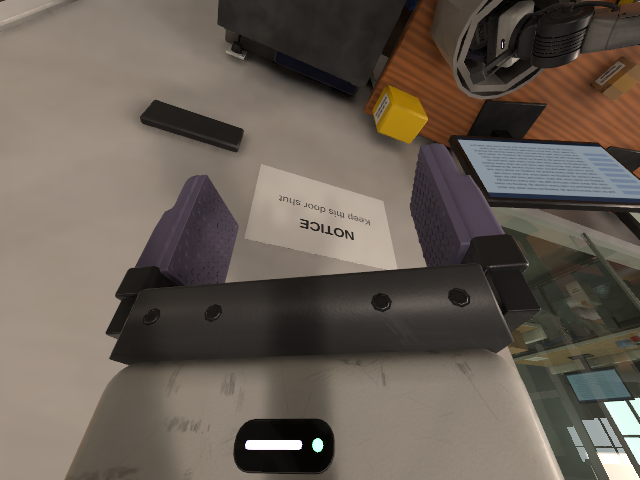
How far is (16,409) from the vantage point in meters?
0.236

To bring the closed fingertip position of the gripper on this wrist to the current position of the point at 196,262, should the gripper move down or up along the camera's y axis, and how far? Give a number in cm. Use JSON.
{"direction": "down", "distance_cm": 3.3}

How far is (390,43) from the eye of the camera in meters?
1.310

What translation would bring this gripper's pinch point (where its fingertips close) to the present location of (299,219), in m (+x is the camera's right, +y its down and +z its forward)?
(-0.037, -0.015, 0.369)

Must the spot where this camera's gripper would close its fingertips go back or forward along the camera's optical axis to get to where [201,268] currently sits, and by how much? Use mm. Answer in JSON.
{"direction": "back", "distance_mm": 20}

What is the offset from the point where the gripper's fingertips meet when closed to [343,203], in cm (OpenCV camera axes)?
(5.4, -5.7, 44.5)

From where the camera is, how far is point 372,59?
67.8 cm

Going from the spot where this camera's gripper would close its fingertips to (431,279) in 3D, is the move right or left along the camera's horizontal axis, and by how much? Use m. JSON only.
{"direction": "right", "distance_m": 0.030}

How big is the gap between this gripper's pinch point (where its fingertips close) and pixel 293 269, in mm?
312

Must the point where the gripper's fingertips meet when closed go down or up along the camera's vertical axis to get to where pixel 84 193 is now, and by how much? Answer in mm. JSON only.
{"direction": "up", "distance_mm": 43}

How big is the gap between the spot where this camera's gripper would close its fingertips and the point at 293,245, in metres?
0.332

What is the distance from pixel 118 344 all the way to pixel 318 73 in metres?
0.943

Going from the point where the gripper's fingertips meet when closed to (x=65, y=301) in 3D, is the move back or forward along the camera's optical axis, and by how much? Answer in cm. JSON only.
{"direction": "forward", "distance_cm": 16.5}

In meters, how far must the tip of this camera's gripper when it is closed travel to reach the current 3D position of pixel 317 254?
0.340

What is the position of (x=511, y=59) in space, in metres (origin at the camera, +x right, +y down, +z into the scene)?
(0.395, -0.372, 0.534)

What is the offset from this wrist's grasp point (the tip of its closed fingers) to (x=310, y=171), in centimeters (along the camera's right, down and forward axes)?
(-2.0, -13.4, 47.0)

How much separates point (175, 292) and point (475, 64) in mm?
849

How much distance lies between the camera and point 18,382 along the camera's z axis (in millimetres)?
246

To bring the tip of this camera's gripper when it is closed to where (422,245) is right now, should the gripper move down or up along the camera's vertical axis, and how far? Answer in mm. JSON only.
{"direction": "down", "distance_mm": 26}

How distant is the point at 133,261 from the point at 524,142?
99.6 centimetres
